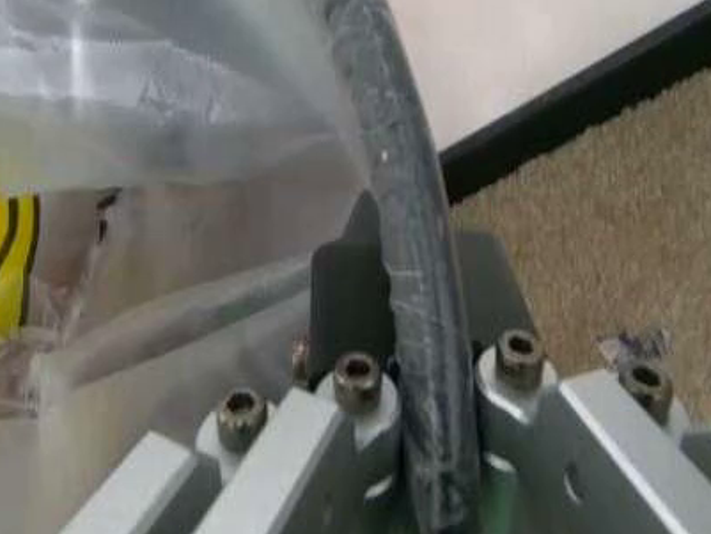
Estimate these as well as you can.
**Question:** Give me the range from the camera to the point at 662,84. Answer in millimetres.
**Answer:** 463 millimetres, roughly.

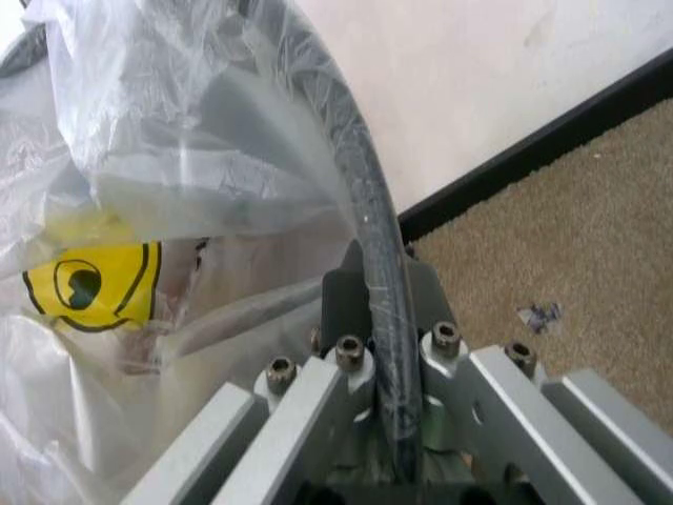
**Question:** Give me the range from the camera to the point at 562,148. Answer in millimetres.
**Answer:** 442 millimetres, roughly.

